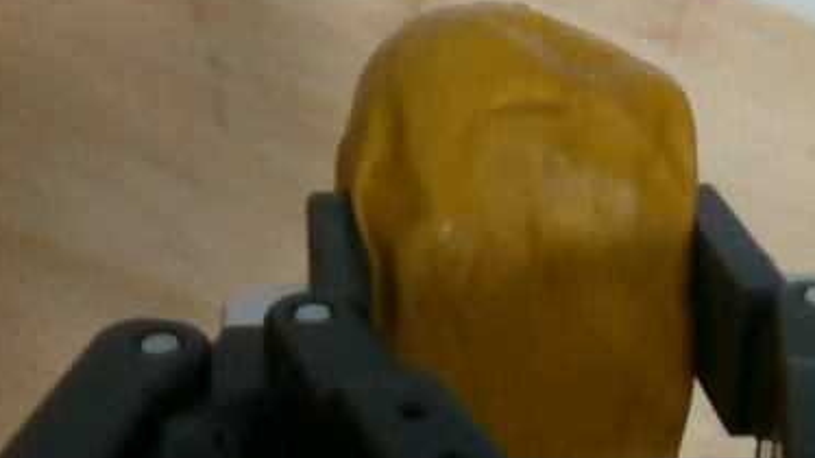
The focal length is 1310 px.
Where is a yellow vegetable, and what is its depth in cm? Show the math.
Position in the image: (528, 217)
Edges: (358, 227), (691, 238)
Size in the image = √((691 - 358)² + (238 - 227)²) = 333 px
True size ≈ 4.4 cm
Depth = focal length × true size / size in the image = 1310 × 4.4 / 333 = 17.3 cm
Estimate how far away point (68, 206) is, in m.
0.31
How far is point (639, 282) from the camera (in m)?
0.17
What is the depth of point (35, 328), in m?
0.31
